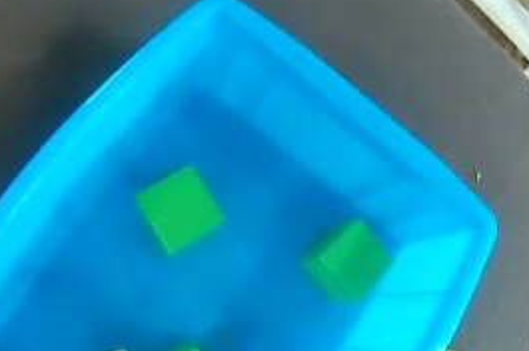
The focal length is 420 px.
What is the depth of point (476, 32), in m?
0.30
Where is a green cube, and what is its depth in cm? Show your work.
Pixel: (178, 206)
Edges: (163, 180), (198, 241)
Size in pixels = sqrt((198 - 163)^2 + (241 - 180)^2) = 70 px
Physical size: about 3.0 cm
Depth = focal length * physical size / size in pixels = 420 * 3.0 / 70 = 18.0 cm
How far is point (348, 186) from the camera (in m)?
0.22
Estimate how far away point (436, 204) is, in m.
0.19
